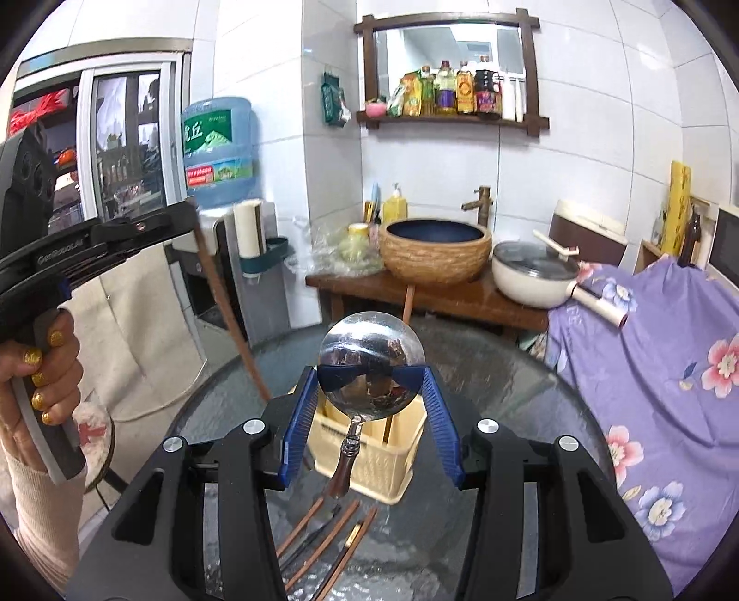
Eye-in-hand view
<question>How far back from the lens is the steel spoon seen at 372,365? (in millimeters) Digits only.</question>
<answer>116</answer>
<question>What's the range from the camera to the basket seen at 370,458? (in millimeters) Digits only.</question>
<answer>261</answer>
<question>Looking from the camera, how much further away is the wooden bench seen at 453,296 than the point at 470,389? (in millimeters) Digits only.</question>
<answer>318</answer>
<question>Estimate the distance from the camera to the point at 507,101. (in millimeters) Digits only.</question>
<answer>747</answer>
